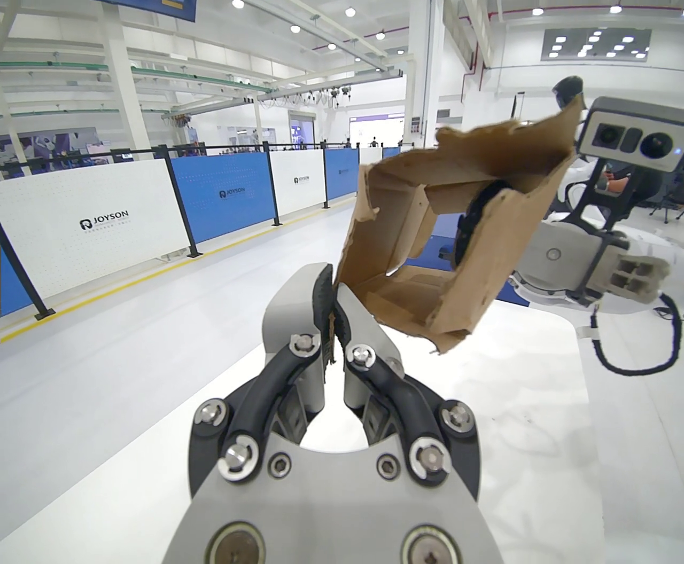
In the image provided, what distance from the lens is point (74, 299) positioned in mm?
2164

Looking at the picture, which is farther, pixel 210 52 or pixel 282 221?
pixel 210 52

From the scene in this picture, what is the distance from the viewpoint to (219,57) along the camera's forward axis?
4.964 m

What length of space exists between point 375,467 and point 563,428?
1.604 feet

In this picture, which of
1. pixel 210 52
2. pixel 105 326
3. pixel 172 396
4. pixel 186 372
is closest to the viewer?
pixel 172 396

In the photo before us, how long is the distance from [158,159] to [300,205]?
2065mm

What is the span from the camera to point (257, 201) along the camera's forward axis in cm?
348.3

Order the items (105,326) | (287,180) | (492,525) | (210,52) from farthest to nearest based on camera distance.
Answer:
1. (210,52)
2. (287,180)
3. (105,326)
4. (492,525)

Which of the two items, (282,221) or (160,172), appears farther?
(282,221)

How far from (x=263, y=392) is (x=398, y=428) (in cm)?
4.1

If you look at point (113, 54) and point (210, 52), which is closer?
point (113, 54)

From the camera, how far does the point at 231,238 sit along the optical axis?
346.1 cm

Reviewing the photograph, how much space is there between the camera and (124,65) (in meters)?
1.991

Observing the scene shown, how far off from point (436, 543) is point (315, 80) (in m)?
7.843

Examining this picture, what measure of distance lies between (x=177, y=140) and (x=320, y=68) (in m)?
3.891

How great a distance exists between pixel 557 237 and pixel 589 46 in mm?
8448

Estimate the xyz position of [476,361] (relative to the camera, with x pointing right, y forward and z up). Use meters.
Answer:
(0.282, 0.496, -0.144)

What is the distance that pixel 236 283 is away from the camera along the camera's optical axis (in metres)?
2.315

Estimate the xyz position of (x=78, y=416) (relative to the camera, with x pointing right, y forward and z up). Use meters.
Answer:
(-1.259, 1.164, -0.632)

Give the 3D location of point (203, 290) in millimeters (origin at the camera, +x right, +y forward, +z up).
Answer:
(-1138, 2234, -13)

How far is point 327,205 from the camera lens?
469.1 cm

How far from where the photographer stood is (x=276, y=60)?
18.098ft

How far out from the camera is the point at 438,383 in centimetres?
45.7
